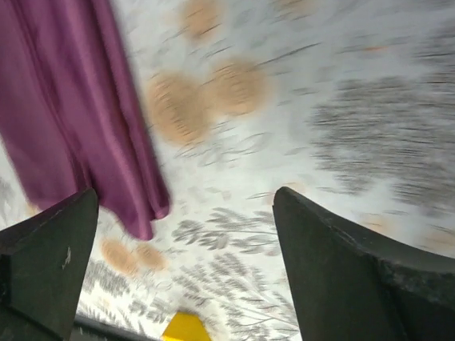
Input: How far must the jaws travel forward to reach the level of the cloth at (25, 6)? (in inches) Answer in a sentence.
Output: In the pointing direction, the distance still to close between the jaws and the cloth at (25, 6) is 5.2 in.
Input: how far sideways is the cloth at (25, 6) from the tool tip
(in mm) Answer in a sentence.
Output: Measured left/right from the fingertips, the cloth at (25, 6) sits 103 mm left.
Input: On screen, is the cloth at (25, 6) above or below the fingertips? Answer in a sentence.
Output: In the image, the cloth at (25, 6) is above the fingertips.
